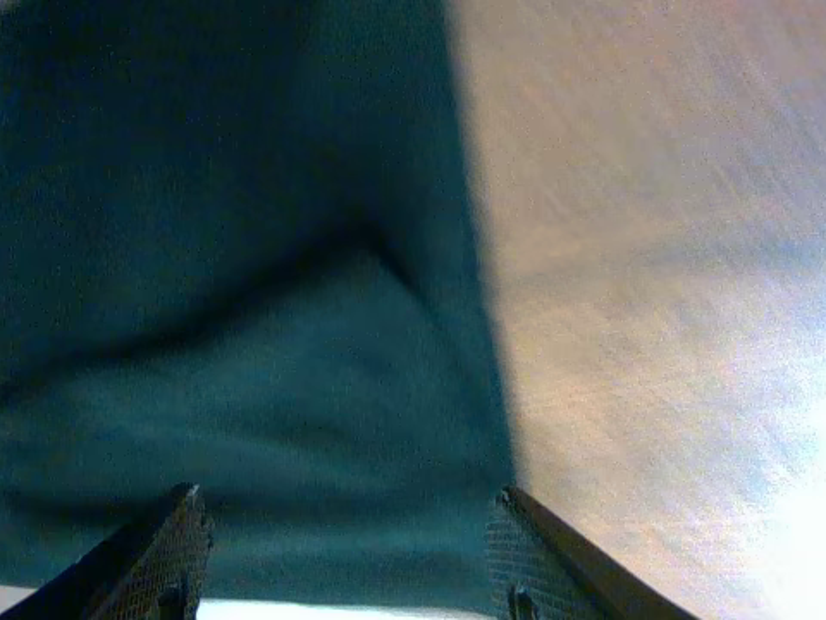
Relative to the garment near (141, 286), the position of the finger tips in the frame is lower.
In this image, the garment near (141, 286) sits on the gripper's left.
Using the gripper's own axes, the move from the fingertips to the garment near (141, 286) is 9.5 cm to the left, 2.6 cm down and 16.4 cm forward.
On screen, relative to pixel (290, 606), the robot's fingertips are higher.
